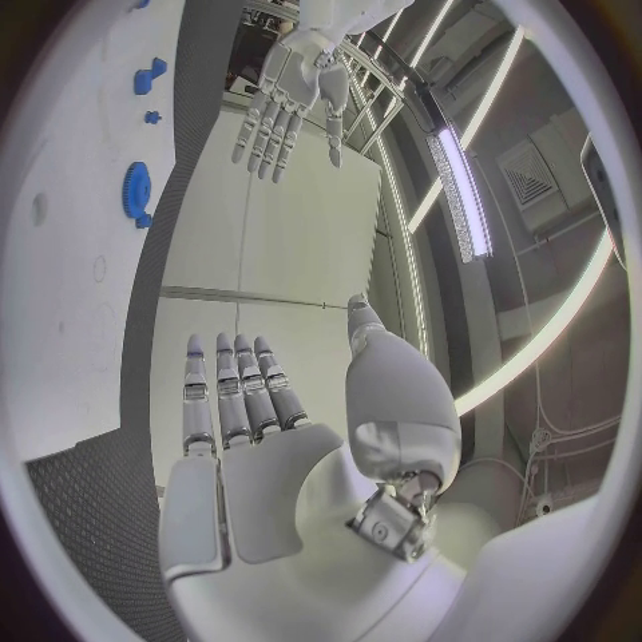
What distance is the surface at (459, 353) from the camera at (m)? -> Around 1.623 m.
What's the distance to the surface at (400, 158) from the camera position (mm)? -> Around 1700 mm.
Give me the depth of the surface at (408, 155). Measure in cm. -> Around 163.7 cm.
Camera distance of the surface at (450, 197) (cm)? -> Around 44.9 cm.
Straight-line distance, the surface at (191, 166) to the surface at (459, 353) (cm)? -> Around 241.1 cm.
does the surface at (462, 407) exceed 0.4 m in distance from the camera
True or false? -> True.
